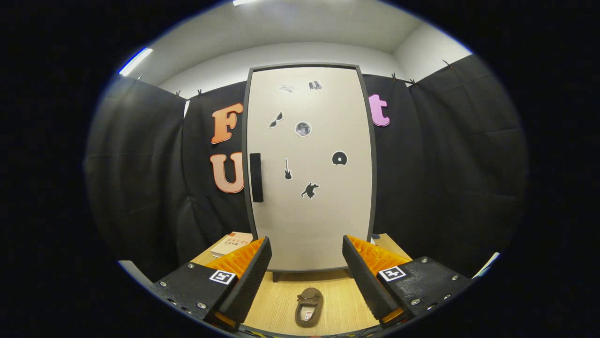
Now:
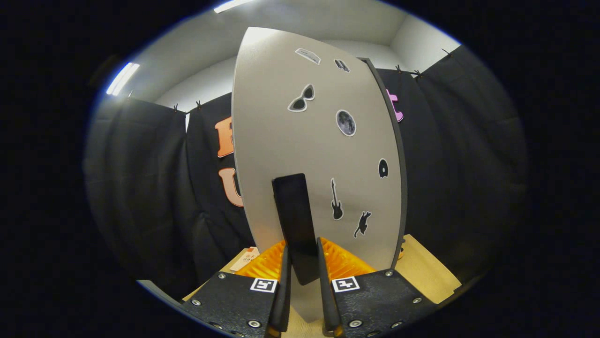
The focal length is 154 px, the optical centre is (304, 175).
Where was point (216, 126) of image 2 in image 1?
[214, 114]
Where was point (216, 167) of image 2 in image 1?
[208, 153]
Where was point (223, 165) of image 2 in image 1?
[215, 152]
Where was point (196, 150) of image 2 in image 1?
[193, 136]
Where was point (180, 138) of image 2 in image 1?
[177, 123]
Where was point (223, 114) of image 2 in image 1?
[221, 104]
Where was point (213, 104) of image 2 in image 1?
[212, 94]
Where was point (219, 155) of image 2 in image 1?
[213, 141]
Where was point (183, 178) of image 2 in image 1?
[178, 158]
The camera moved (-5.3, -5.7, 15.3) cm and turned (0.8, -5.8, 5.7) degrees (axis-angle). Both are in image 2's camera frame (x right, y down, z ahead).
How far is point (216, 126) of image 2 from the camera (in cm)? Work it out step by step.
In image 1: (214, 114)
Lens distortion: too large to triangulate
Estimated depth ≈ 77.2 cm
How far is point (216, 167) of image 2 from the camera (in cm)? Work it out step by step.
In image 1: (208, 153)
Lens distortion: too large to triangulate
Estimated depth ≈ 78.6 cm
